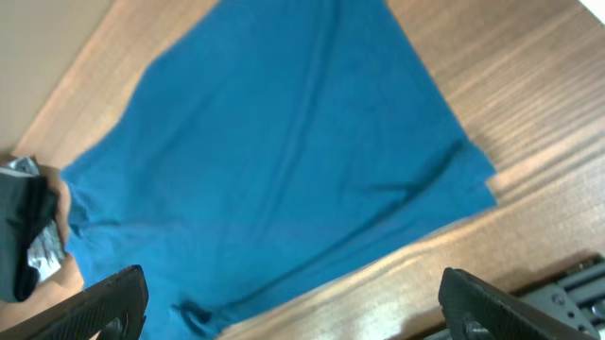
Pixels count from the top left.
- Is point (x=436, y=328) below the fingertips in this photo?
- Yep
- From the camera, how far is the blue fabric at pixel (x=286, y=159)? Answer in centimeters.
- Approx. 45.3 centimeters
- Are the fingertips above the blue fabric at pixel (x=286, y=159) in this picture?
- Nope
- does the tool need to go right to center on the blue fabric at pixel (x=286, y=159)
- Nope
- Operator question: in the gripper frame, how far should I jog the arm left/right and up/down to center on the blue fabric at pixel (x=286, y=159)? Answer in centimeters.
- 2.1 centimeters left, then 10.3 centimeters down
